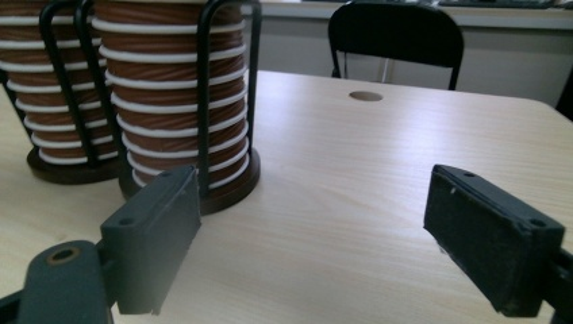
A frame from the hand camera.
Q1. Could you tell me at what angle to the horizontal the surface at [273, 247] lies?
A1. 0 deg

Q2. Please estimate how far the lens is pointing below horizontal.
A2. 30 deg

